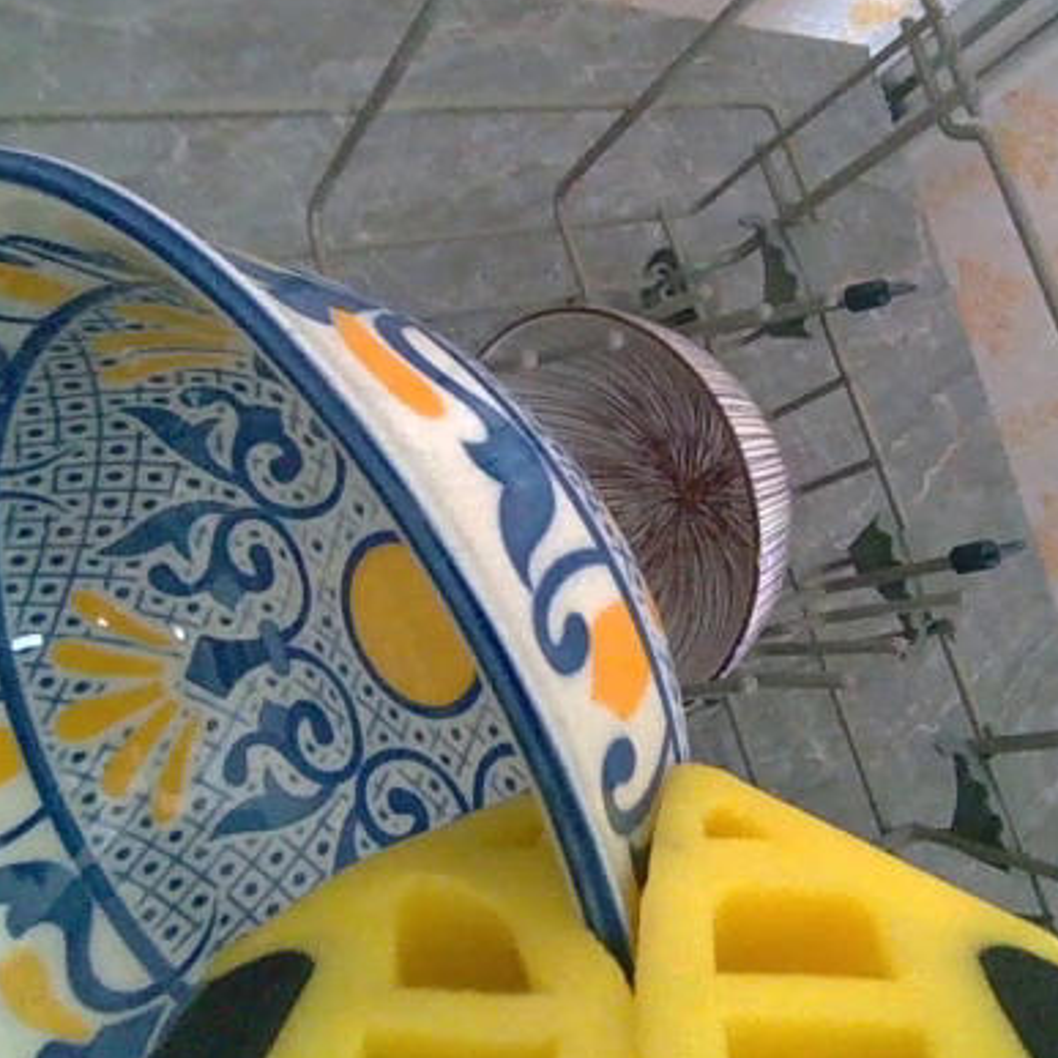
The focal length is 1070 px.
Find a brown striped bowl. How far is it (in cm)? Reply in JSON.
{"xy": [671, 479], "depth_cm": 32.1}
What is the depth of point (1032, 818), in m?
0.45
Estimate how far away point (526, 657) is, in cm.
7.1
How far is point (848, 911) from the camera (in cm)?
7.0
